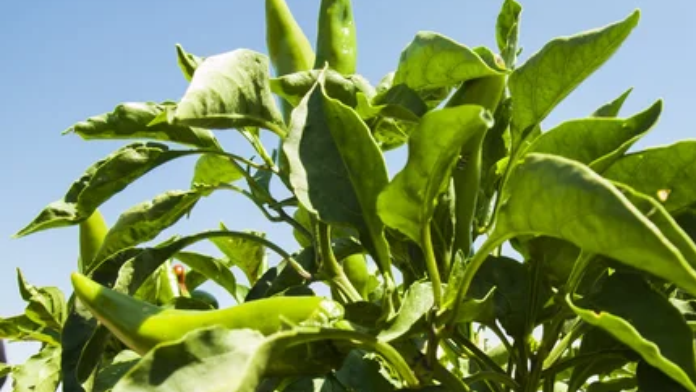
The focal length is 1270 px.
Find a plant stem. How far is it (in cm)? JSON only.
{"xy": [431, 263], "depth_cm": 52.8}
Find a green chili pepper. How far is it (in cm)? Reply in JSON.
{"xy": [182, 323], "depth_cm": 47.8}
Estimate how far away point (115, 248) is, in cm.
63.8
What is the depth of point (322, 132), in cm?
53.9
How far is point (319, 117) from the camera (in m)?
0.538
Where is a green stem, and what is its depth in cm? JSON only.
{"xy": [368, 344], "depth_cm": 50.7}
